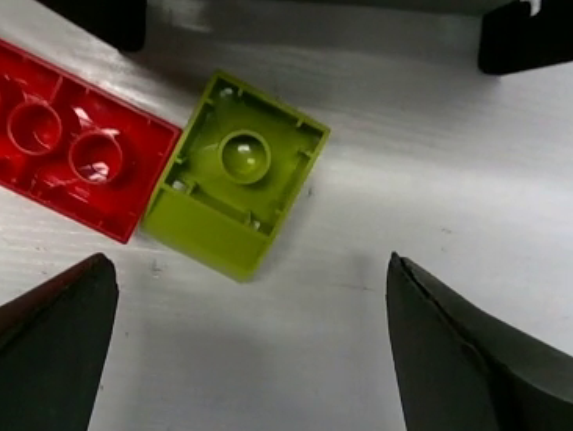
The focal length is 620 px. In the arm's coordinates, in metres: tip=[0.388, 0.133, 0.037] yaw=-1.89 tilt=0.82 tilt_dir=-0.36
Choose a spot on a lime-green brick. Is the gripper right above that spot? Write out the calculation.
Lime-green brick: at (246, 154)
Where the gripper would land: (250, 268)
Offset right in the picture: about -0.001 m
Offset up in the picture: about 0.028 m
Picture right, in the arm's axes = (cos(yaw), sin(yaw)) = (cos(-1.89), sin(-1.89)) = (-0.314, -0.949)
Picture up, in the arm's axes = (-sin(yaw), cos(yaw)) = (0.949, -0.314)
Move = offset right * picture right + offset up * picture up = -0.001 * (-0.314, -0.949) + 0.028 * (0.949, -0.314) = (0.027, -0.008) m
Target = tip + move = (0.388, 0.133) + (0.027, -0.008) = (0.415, 0.125) m
Length of the move = sqrt(0.027^2 + (-0.008)^2) = 0.028 m
Lined up (within 0.02 m)? 0.028 >= 0.02, so no
